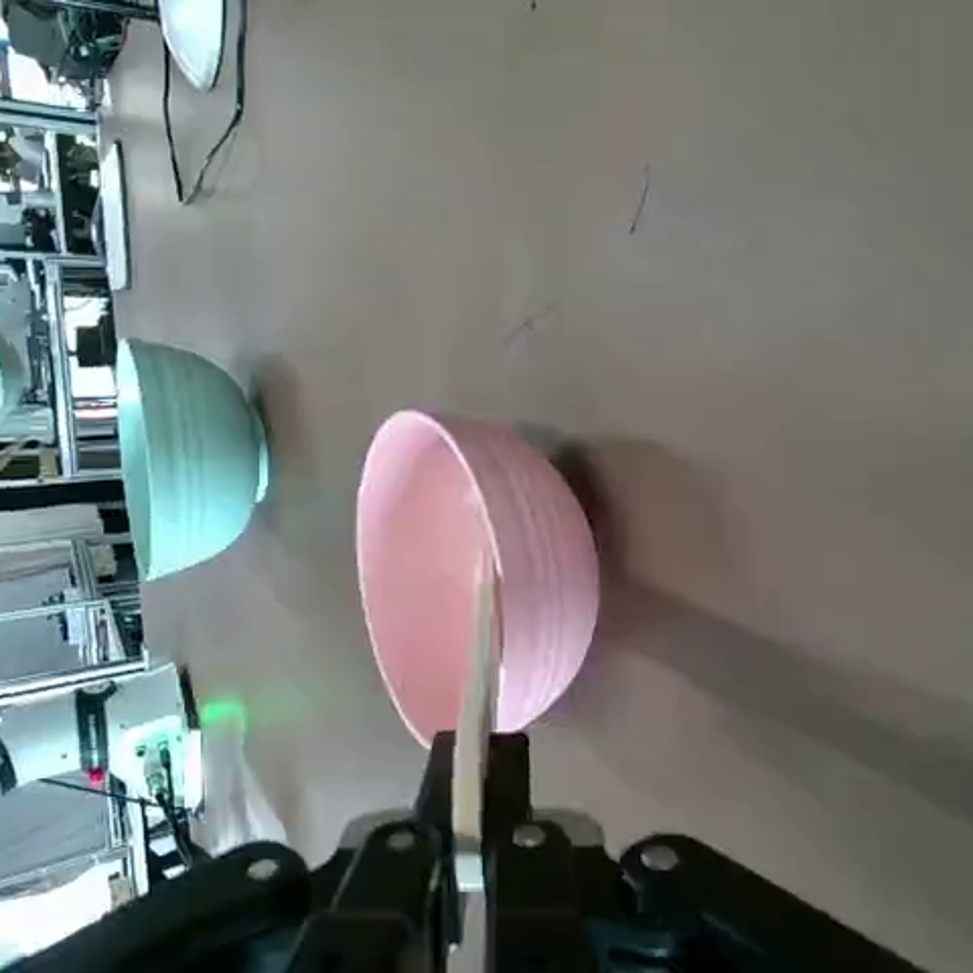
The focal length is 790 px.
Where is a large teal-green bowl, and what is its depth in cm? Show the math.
Location: (193, 444)
Opposite edges: (182, 351), (206, 561)
Span in pixels = √((206 - 182)² + (561 - 351)²) = 211 px
Physical span ≈ 16.7 cm
Distance = focal length × physical span / span in pixels = 790 × 16.7 / 211 = 62.5 cm
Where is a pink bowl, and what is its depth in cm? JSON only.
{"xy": [517, 507], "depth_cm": 23.3}
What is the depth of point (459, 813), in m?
0.12
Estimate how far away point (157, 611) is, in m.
1.44
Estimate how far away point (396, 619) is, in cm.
31.7
